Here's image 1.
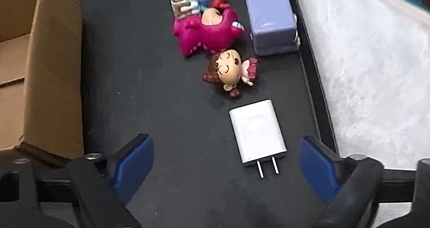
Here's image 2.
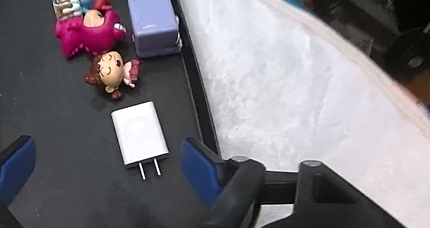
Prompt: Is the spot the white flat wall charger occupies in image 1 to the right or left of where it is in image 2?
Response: right

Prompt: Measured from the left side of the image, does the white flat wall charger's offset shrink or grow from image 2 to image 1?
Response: grow

